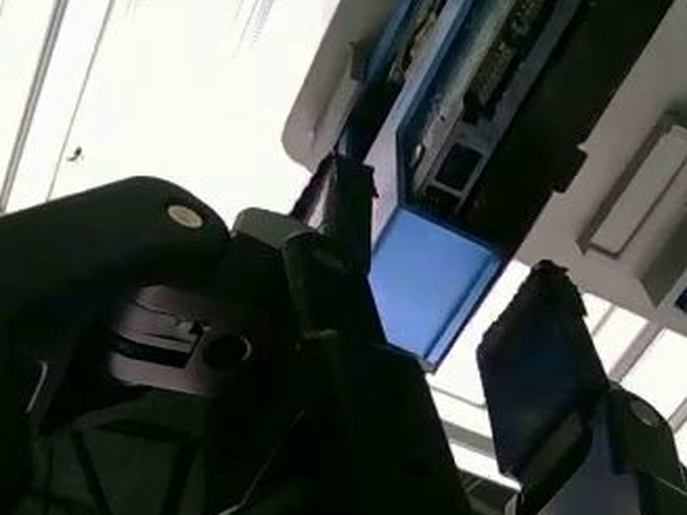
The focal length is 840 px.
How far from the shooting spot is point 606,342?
13.66 inches

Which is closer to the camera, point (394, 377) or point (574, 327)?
point (394, 377)

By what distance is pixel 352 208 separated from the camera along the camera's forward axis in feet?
0.442

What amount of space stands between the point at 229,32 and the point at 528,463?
0.211 meters

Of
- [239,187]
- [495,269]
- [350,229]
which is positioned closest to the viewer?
[350,229]

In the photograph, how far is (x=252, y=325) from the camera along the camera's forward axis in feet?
0.346

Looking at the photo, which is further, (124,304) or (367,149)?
(367,149)

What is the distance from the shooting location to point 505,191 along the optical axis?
0.147 m

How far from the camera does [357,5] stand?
282 mm

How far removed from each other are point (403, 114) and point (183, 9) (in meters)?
0.142

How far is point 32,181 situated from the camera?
1.055 feet

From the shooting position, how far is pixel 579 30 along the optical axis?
0.134 meters

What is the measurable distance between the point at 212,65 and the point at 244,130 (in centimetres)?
2.5

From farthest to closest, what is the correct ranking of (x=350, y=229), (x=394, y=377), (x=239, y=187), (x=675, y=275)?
1. (x=239, y=187)
2. (x=675, y=275)
3. (x=350, y=229)
4. (x=394, y=377)

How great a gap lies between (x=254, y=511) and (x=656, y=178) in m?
0.252

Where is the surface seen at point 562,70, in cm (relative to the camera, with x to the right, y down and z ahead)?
(3.6, -3.1, 13.7)

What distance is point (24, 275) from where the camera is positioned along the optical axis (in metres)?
0.086

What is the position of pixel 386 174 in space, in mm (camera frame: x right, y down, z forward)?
(9, -16, 166)

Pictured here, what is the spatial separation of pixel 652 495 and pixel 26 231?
7.7cm

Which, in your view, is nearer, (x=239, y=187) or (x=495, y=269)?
(x=495, y=269)

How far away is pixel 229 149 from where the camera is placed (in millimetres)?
312

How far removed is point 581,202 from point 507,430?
188 mm

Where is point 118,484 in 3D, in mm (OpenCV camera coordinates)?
(-378, 383, 1395)
